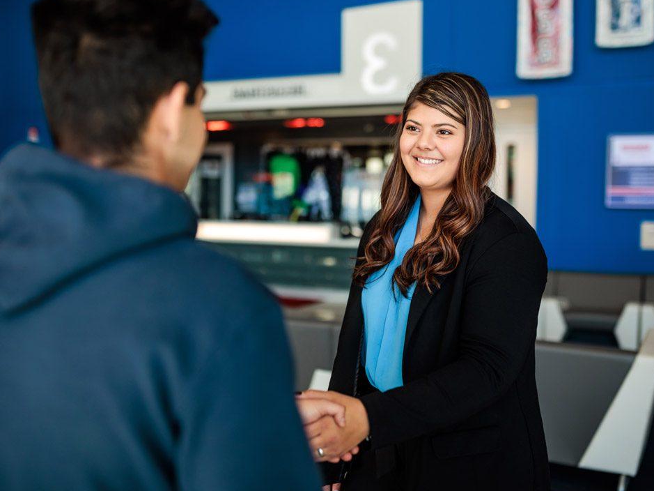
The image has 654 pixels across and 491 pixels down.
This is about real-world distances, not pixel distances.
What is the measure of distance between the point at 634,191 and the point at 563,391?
359cm

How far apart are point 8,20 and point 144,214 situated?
1000cm

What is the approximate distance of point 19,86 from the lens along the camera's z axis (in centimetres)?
913

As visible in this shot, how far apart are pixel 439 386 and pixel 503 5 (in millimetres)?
5995

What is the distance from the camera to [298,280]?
802cm

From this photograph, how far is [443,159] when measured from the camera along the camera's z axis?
60.9 inches

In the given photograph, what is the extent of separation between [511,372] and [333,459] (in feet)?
1.29

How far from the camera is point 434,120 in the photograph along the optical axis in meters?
1.55

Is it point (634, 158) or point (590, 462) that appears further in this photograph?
point (634, 158)

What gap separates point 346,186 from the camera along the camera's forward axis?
9194 millimetres

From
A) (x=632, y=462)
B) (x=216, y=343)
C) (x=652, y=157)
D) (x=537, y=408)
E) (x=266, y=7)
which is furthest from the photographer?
(x=266, y=7)

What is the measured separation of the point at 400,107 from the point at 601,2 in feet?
6.66

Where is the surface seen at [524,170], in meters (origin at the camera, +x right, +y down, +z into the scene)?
(2.15, -0.81, 7.34)

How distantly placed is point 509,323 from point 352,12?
6202mm

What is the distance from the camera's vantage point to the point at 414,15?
6.71 meters

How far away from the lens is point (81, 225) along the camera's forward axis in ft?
2.06

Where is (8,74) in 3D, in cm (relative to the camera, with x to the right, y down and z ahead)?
(-439, -236, 920)

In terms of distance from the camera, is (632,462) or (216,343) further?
(632,462)

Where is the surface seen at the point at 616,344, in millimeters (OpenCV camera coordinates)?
(2803, 960, 6568)

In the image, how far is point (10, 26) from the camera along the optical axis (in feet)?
30.1

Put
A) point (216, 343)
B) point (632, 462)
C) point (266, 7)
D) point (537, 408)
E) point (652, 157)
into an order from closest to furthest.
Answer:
1. point (216, 343)
2. point (537, 408)
3. point (632, 462)
4. point (652, 157)
5. point (266, 7)

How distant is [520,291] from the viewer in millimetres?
1360

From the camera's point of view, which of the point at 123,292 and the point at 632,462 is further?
the point at 632,462
